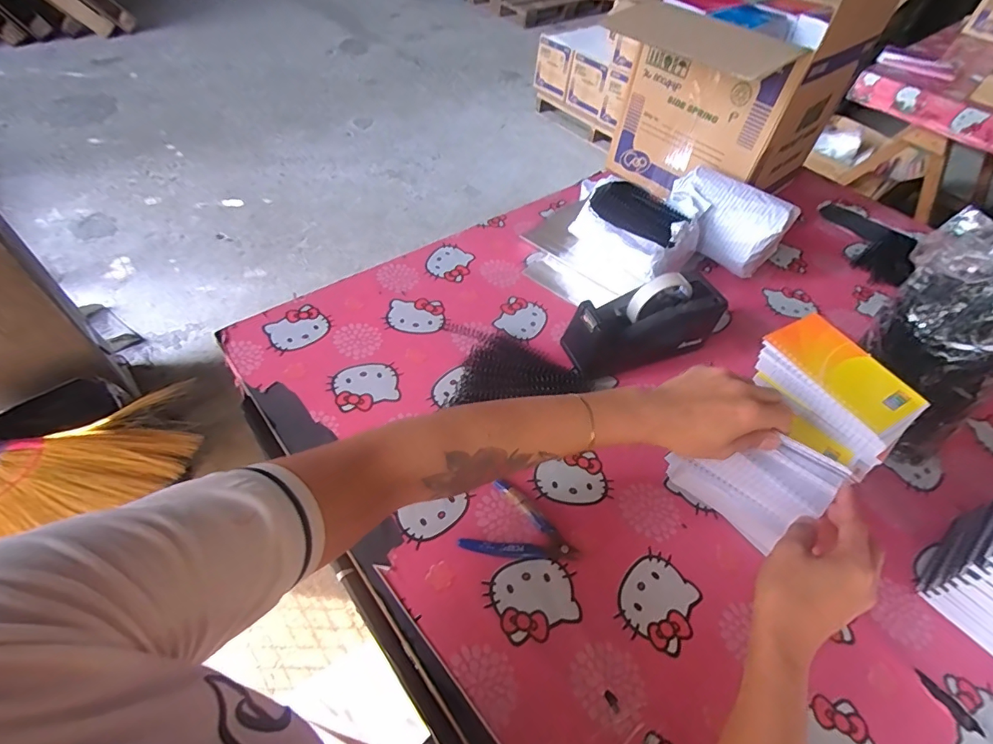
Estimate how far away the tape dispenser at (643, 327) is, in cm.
63.0
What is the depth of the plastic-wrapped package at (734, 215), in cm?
77.6
